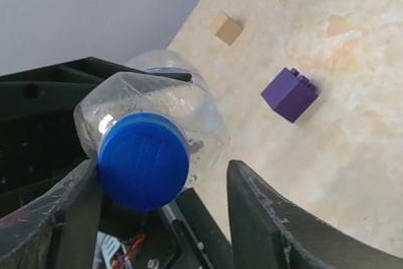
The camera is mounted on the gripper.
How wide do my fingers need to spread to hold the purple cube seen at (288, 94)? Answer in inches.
Roughly 1.7 in.
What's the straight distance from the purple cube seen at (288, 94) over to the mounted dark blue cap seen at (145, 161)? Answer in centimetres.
Approximately 31.0 cm.
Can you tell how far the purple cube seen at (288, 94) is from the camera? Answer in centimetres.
42.5 cm or so.
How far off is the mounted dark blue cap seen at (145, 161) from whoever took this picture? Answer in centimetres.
Around 14.0 cm.
